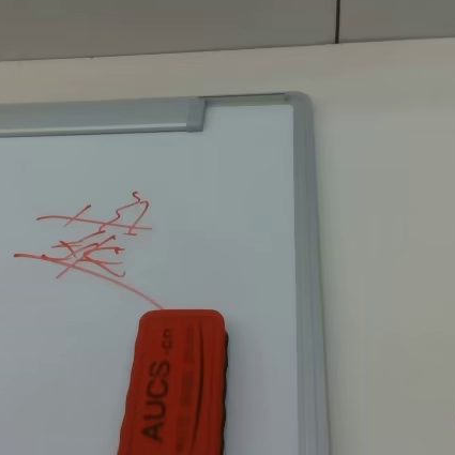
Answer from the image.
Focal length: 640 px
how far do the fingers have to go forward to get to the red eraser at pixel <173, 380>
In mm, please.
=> 215 mm.
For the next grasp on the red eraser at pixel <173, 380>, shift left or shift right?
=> Left.
